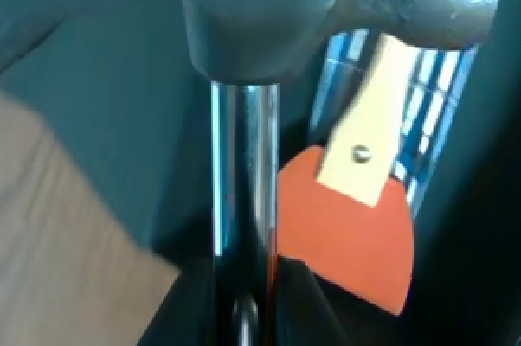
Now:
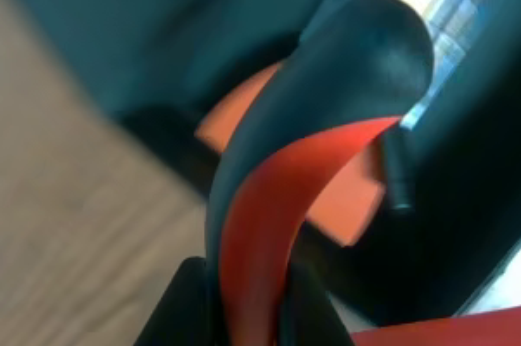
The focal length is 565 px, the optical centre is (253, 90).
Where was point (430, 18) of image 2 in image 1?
[415, 83]
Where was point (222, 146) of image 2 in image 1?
hidden
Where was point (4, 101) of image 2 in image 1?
[88, 232]
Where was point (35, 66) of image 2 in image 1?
[103, 198]
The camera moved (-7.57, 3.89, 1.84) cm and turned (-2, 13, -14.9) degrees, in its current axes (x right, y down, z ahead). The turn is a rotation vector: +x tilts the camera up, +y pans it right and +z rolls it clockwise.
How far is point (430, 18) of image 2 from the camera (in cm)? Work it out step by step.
Match in image 1: (415, 83)
Lens distortion: small
Without the rotation = (415, 83) rotated by (2, -13, 14.9) degrees = (283, 88)
Shift in x = 283 − 430 = -147 px
Pixels from centre = 283 − 253 = 30 px
Depth = (focal length × move right − pixels from centre × move ahead) ÷ shift = (565 × (-7.57) − 30 × 1.84) ÷ (-147) = (-4277.05 − 55.2) ÷ (-147) = -4332.25 ÷ (-147) = 29.5 cm
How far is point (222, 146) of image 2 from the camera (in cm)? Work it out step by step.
Match in image 1: hidden, so can't triangulate
Depth ≈ 30.3 cm
